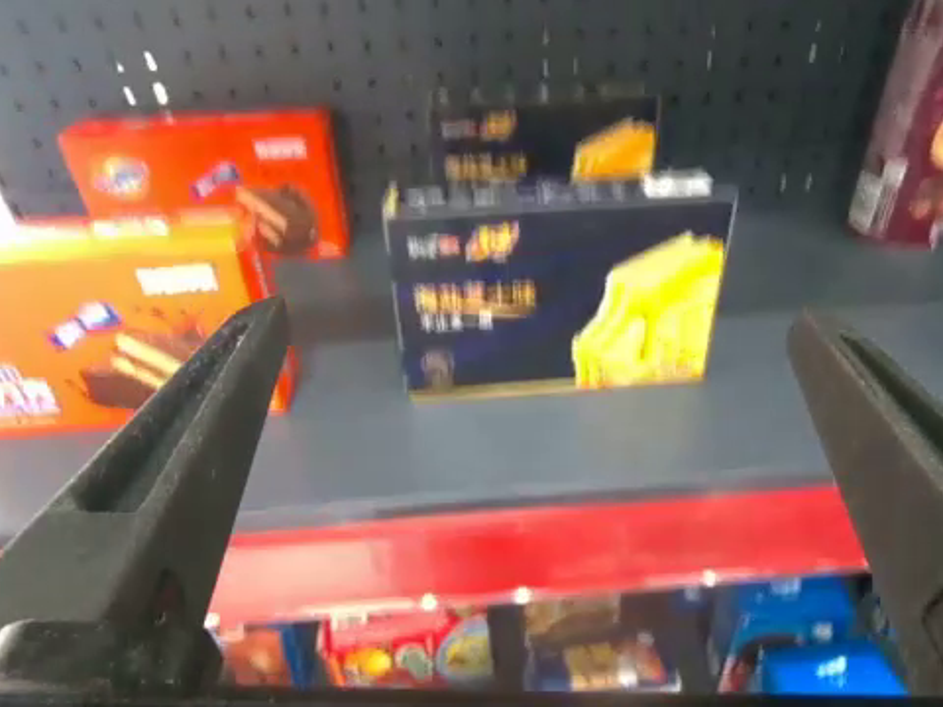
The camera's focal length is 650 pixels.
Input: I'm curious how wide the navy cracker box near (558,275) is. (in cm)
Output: approx. 10.6 cm
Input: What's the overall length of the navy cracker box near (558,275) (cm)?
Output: approx. 15.9 cm
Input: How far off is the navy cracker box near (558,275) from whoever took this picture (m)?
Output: approx. 0.304 m
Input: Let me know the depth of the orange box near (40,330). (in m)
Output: approx. 0.303 m
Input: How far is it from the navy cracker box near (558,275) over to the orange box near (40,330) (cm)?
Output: approx. 24.8 cm
